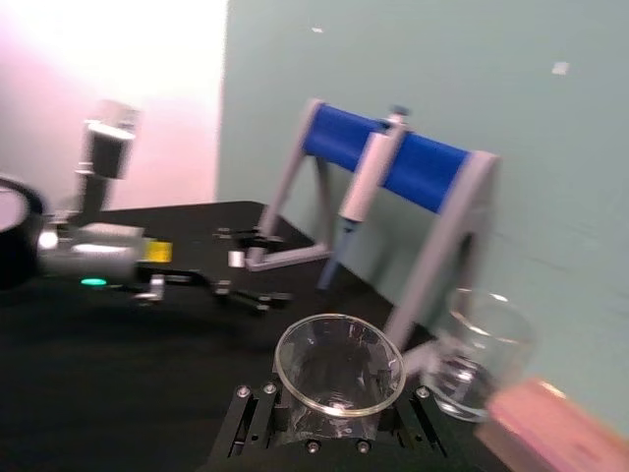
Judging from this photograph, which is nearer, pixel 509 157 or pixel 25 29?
pixel 509 157

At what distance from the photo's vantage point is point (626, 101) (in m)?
0.34

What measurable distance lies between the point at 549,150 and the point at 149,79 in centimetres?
87.9

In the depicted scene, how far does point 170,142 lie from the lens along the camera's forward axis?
102.2 centimetres

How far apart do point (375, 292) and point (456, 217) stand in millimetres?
280

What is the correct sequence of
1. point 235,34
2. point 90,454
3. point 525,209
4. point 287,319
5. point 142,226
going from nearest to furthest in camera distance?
point 90,454, point 525,209, point 287,319, point 142,226, point 235,34

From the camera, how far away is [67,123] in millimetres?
882

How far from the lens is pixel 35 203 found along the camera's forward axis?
1.135 ft

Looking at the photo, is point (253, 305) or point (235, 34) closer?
point (253, 305)

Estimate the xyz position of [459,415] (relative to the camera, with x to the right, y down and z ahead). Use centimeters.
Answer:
(16.0, 19.4, 41.5)

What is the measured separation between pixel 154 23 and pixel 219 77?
7.52 inches

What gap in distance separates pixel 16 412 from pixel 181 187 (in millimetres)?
820

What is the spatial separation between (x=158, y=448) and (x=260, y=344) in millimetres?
165

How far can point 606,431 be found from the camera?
367 mm

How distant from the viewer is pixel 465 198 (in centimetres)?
36.9

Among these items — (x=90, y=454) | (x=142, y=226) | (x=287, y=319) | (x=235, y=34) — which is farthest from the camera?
(x=235, y=34)

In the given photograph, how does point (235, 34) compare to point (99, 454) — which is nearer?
point (99, 454)

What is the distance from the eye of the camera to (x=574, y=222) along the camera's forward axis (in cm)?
39.0

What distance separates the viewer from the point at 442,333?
41.8cm

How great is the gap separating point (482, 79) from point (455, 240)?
20.5cm

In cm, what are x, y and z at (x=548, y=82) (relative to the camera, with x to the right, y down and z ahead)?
(24.2, -15.8, 39.2)

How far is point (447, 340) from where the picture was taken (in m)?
0.41

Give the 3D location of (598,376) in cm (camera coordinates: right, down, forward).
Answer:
(29.1, 14.2, 38.9)
